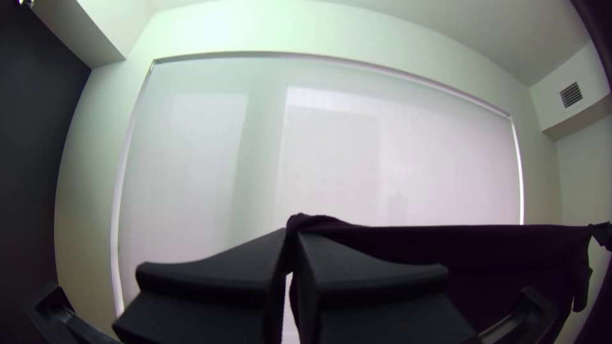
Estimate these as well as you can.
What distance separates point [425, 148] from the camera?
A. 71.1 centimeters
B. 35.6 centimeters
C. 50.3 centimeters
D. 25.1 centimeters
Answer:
A.
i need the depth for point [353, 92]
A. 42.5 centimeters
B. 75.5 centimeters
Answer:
B.
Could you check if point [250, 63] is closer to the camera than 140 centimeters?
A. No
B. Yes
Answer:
B.
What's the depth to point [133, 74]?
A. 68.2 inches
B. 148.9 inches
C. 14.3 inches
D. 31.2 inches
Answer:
D.
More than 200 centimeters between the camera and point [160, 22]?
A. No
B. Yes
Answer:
A.
